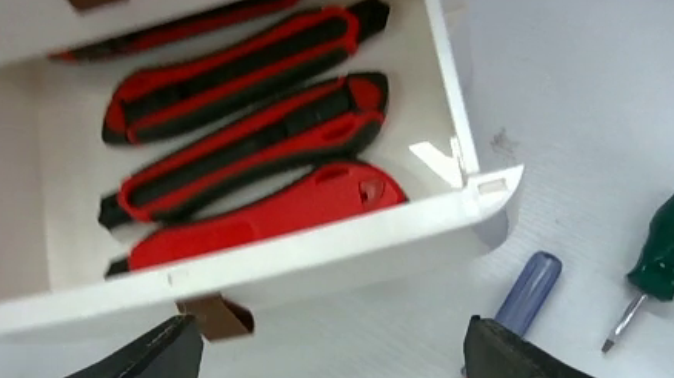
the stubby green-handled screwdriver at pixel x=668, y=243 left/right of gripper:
Right
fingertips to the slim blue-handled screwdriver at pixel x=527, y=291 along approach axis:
113 mm
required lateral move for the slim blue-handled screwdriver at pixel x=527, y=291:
Right
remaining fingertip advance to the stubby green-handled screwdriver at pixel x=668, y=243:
116 mm
